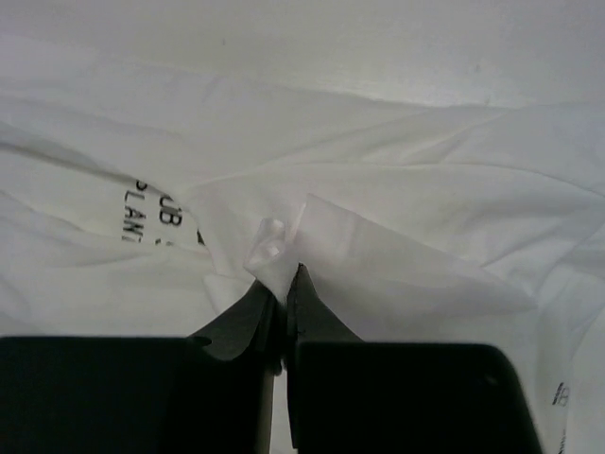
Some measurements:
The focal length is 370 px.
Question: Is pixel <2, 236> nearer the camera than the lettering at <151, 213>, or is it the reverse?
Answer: The lettering at <151, 213>.

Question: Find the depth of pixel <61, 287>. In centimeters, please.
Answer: Roughly 35.2 cm.

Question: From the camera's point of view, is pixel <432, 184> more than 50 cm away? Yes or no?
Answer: No.

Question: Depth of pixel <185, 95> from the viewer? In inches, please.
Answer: Roughly 11.8 in.

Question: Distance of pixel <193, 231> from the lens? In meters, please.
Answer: Roughly 0.303 m.

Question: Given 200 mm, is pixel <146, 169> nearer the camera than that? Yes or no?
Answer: No.

